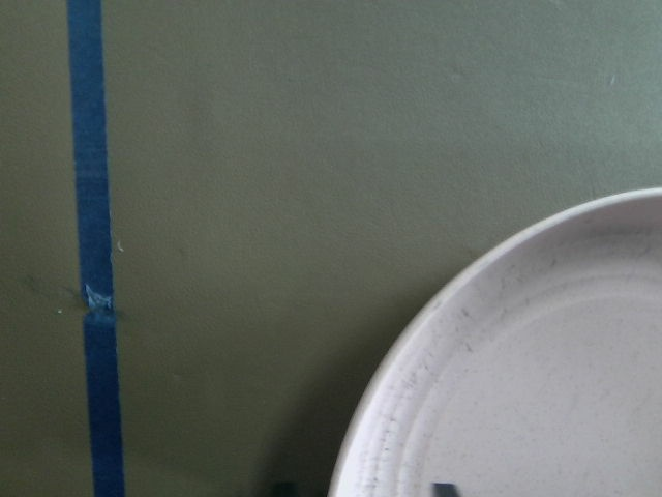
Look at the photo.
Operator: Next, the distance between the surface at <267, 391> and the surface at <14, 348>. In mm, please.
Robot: 80 millimetres
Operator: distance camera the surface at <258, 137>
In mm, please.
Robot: 155 millimetres
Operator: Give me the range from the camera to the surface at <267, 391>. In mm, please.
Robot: 163 millimetres
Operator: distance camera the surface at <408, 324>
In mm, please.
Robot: 169 millimetres
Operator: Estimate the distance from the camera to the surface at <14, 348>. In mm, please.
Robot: 149 millimetres
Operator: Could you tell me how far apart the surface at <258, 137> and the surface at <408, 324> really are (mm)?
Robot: 81 millimetres
